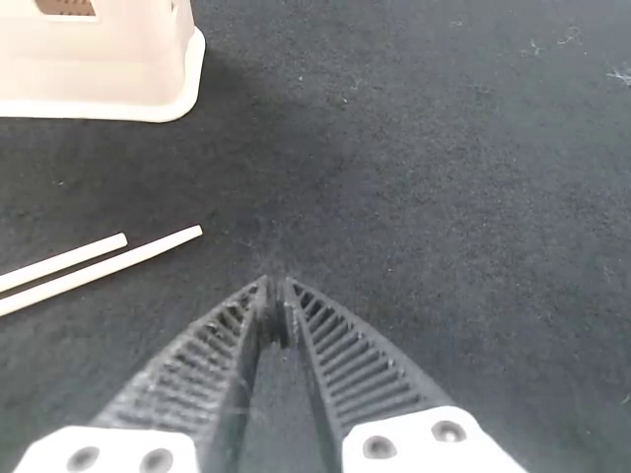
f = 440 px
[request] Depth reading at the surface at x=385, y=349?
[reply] 0.101 m
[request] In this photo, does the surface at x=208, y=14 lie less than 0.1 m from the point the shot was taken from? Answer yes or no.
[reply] no
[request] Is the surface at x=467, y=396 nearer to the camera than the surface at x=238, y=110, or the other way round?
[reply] the surface at x=467, y=396
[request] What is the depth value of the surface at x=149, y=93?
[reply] 0.209 m
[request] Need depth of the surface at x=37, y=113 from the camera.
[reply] 0.215 m
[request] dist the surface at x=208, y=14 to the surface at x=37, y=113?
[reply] 0.109 m
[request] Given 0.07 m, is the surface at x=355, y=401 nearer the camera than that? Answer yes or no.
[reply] no
